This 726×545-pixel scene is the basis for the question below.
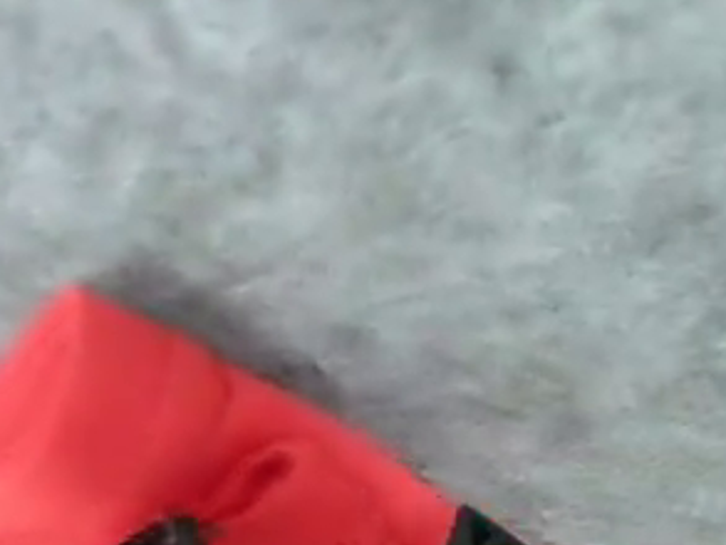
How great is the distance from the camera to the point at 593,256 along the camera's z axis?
128 mm

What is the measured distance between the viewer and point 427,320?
13.0cm

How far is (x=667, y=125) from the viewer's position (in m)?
0.122

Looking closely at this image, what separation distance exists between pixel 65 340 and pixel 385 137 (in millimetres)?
40

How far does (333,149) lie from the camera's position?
0.121 metres

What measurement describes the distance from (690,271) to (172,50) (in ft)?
0.201

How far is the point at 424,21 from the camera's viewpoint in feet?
0.382

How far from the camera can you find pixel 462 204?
0.409ft

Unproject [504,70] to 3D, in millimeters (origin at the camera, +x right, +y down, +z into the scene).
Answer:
(14, -20, 119)

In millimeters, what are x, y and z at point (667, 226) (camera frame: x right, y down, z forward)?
(33, -5, 127)

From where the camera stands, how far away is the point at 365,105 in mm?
119

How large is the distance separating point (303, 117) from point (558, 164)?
0.028 metres

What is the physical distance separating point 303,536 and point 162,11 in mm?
61

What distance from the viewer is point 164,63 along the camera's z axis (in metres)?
0.116

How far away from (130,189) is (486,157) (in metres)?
0.038

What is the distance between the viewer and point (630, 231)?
0.127 m

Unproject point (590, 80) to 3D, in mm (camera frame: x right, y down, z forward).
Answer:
(23, -19, 120)

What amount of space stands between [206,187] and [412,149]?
2.2 cm
